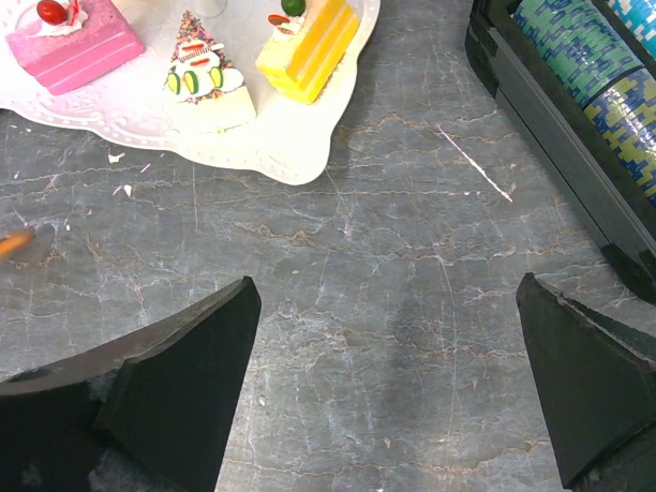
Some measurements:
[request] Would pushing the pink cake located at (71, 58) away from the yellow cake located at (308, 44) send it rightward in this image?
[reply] no
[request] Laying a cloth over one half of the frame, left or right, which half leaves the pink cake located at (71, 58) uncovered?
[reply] right
